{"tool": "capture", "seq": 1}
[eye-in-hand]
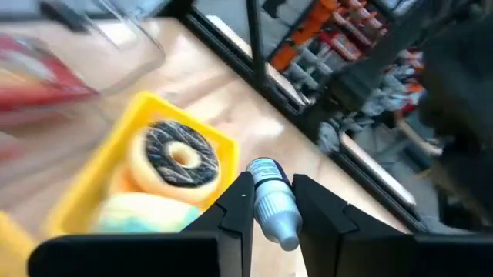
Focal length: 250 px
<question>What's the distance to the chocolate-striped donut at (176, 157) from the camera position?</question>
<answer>20.9 cm</answer>
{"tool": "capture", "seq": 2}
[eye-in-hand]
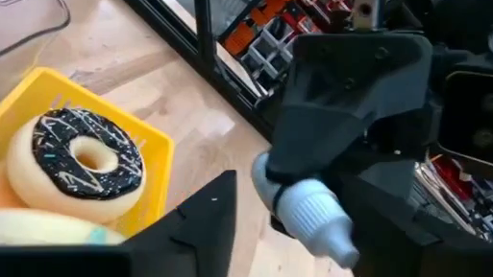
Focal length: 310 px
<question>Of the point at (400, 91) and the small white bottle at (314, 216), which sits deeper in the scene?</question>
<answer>the point at (400, 91)</answer>
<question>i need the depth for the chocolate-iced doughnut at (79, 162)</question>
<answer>18.3 cm</answer>
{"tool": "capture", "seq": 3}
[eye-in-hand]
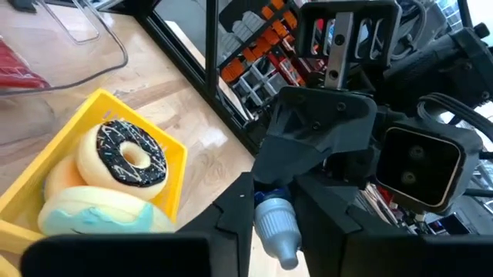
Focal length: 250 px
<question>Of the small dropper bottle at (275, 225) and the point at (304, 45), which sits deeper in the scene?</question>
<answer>the point at (304, 45)</answer>
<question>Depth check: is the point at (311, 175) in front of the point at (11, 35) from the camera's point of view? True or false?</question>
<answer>true</answer>
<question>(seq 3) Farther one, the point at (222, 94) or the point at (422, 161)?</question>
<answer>the point at (222, 94)</answer>
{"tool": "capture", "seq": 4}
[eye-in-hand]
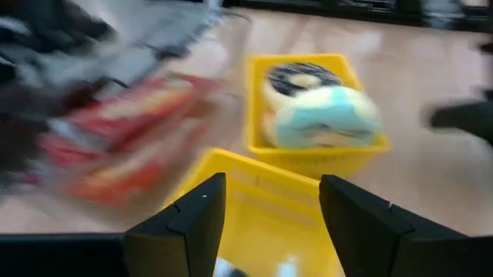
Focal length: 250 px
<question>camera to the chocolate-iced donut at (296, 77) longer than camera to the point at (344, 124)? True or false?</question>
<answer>true</answer>
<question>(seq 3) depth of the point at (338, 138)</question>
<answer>13.4 cm</answer>
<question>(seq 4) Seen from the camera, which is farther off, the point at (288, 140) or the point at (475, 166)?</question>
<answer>the point at (475, 166)</answer>
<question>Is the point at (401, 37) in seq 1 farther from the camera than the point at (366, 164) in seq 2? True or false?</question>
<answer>true</answer>
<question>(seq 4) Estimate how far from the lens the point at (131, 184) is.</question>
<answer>18.4 cm</answer>
